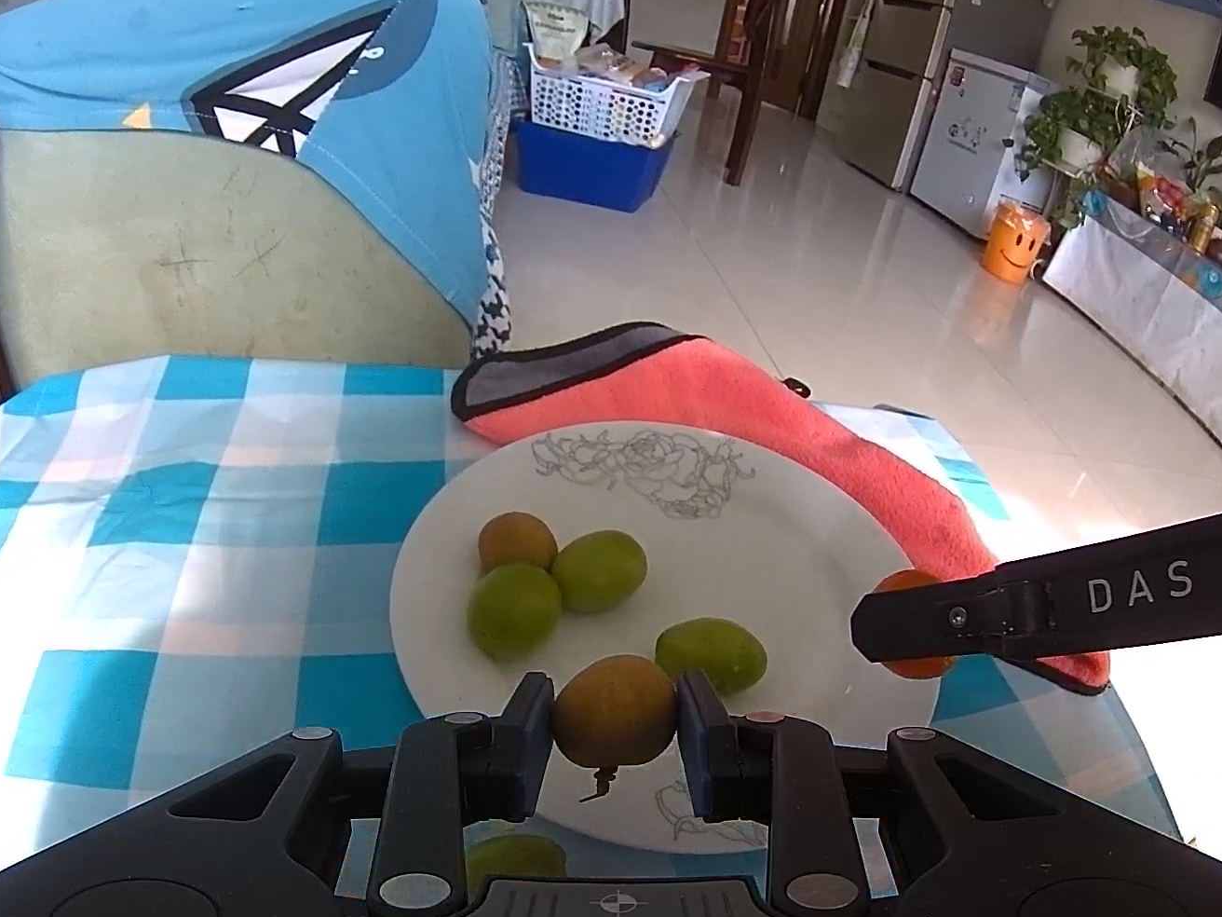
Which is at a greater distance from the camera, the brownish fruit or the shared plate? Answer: The shared plate, by depth.
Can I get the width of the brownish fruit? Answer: Maybe 2.8 centimetres.
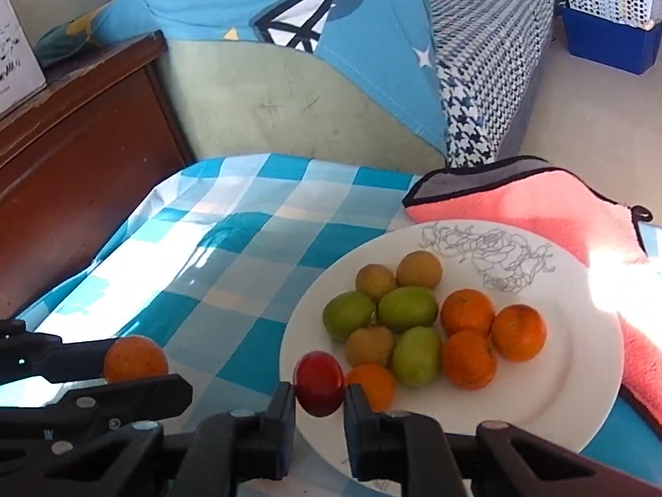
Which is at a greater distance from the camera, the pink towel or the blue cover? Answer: The blue cover, by depth.
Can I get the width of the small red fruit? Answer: Maybe 1.7 centimetres.
